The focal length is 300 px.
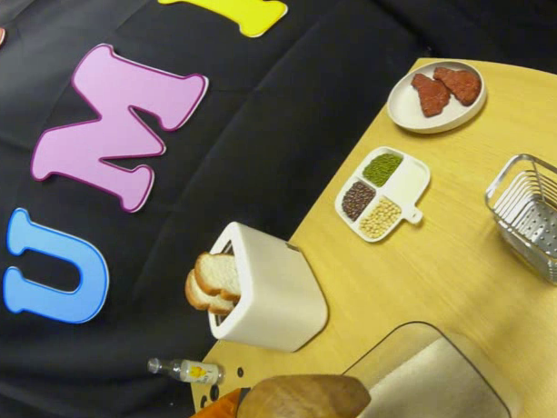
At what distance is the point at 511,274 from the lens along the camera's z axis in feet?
0.83

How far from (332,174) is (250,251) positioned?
413 millimetres

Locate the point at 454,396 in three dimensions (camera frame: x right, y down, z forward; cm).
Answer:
(20.5, 22.1, 21.1)

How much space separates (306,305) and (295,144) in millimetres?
461

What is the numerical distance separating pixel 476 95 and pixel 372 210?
0.31 meters

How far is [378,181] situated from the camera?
1.645ft

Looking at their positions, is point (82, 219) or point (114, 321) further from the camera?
point (114, 321)

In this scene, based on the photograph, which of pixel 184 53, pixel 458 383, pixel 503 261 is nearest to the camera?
pixel 458 383

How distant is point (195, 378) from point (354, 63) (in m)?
1.02

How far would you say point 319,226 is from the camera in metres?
0.59

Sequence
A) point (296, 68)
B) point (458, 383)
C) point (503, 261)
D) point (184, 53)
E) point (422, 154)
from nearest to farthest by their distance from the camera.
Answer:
point (458, 383) → point (503, 261) → point (422, 154) → point (184, 53) → point (296, 68)

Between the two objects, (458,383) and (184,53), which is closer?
(458,383)

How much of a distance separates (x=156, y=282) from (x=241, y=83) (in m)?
0.61

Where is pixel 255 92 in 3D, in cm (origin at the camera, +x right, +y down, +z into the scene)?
(-4.9, -31.9, 63.8)

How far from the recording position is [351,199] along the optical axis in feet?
1.76

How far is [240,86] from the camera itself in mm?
621

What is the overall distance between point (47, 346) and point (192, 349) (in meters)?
0.51

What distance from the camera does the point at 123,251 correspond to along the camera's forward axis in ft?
2.13

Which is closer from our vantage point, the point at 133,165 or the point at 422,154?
the point at 422,154

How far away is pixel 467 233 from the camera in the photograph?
0.33 m

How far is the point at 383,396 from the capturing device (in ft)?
0.90

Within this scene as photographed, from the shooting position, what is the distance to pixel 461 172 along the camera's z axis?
0.38m

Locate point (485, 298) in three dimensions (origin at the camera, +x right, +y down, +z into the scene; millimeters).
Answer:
(253, 106, 267)
